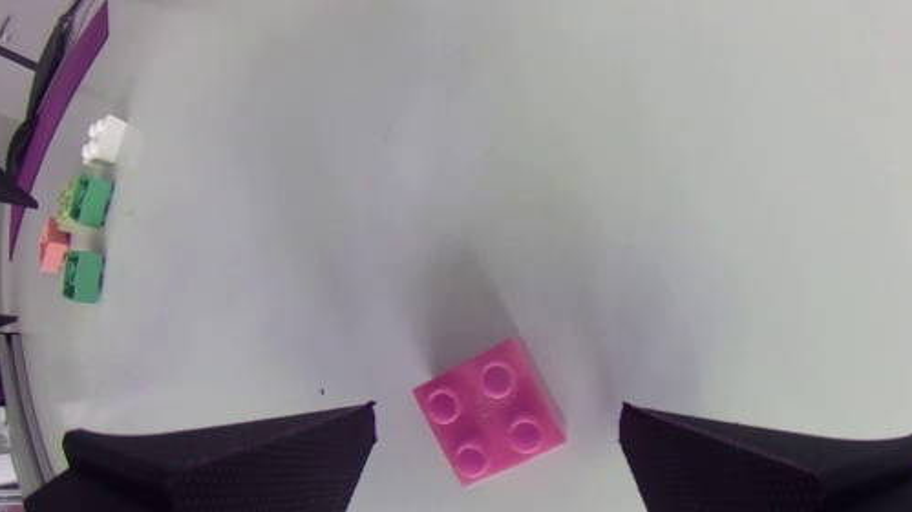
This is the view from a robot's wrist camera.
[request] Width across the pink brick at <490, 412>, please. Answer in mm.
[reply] Roughly 32 millimeters
